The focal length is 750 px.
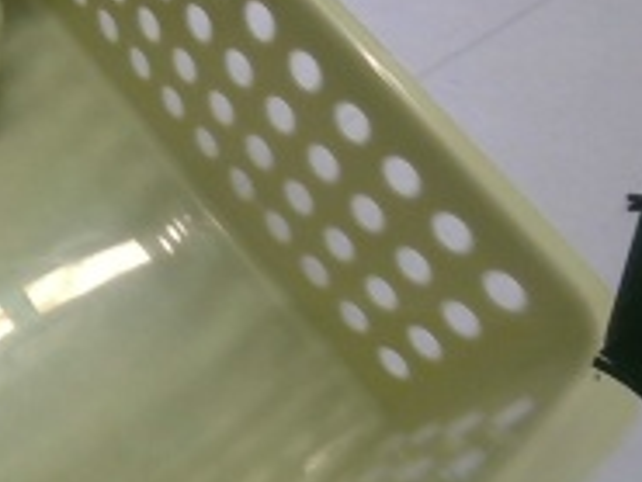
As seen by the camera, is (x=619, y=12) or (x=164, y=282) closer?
(x=164, y=282)

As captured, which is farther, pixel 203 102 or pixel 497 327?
pixel 203 102

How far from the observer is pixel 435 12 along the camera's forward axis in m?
0.278

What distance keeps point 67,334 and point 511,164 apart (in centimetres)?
15.3

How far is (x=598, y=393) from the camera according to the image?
0.434ft

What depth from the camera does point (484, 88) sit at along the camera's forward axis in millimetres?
269

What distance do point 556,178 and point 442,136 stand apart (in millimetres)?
127

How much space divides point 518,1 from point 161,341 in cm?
18.8

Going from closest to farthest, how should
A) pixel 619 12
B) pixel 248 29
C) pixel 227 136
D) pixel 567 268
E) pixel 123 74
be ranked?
pixel 567 268, pixel 248 29, pixel 227 136, pixel 123 74, pixel 619 12

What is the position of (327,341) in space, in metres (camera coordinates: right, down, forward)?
(0.001, 0.027, 0.207)

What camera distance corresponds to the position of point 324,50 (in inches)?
6.08

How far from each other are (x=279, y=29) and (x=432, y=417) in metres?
0.096

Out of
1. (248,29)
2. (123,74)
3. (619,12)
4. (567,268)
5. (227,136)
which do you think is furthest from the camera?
(619,12)

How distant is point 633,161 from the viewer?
27.7cm

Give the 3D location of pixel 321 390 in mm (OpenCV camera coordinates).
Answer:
(-1, 40, 202)

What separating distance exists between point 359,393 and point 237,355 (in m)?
0.034

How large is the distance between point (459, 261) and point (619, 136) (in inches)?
5.83

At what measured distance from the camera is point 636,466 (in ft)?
0.740

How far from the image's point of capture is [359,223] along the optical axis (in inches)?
6.80

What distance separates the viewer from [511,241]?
0.146 meters

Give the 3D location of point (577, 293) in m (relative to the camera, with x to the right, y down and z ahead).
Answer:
(0.044, 0.009, 0.142)

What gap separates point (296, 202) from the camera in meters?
0.185

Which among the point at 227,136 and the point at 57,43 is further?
the point at 57,43
